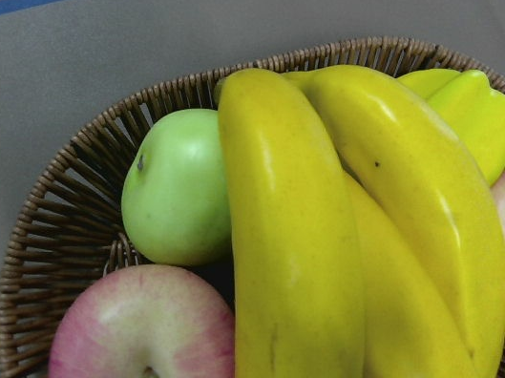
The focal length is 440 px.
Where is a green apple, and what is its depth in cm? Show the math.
Pixel: (175, 203)
Edge pixels: (164, 116), (181, 264)
Apparent size = √((181 - 164)² + (264 - 116)²) = 149 px
Actual size ≈ 6.5 cm
Distance = focal length × actual size / apparent size = 440 × 6.5 / 149 = 19.2 cm
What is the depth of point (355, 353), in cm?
11.5
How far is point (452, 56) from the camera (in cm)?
24.4
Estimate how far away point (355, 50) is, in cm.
24.0
